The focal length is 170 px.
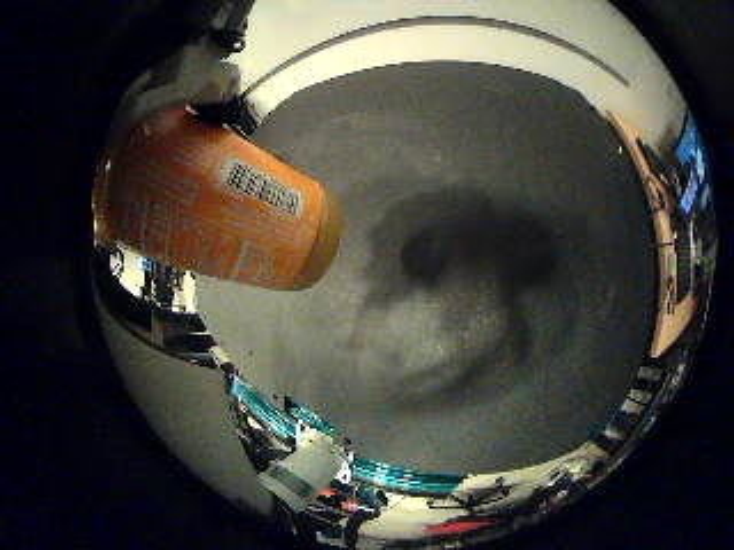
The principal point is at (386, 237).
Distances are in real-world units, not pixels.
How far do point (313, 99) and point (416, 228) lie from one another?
1.727 feet

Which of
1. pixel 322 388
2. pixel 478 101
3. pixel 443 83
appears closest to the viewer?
pixel 322 388

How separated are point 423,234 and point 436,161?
12.1 centimetres

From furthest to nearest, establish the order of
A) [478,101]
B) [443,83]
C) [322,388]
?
[443,83]
[478,101]
[322,388]

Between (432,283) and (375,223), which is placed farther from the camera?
(375,223)

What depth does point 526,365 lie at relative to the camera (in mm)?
134

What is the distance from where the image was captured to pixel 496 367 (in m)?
0.143

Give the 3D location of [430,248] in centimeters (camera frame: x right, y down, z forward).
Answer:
(4.5, 1.8, 20.7)

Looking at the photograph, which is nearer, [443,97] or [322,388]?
[322,388]

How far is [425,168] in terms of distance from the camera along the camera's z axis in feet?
0.819

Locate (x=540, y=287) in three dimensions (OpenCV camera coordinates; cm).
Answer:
(17.3, 6.3, 16.1)

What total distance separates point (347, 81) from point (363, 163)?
1.320 feet

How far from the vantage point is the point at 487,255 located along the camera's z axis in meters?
0.189

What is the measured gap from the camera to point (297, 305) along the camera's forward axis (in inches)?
8.43

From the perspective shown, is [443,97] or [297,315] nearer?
[297,315]

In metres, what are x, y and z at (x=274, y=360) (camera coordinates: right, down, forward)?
(-0.177, 0.189, 0.190)

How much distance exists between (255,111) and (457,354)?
1.027 m

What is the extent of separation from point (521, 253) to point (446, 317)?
0.387ft

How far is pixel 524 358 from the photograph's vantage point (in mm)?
138

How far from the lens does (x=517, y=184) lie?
21.2 centimetres

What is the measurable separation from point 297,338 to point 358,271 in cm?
13.1

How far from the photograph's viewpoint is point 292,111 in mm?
421

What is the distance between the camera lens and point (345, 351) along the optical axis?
0.183m
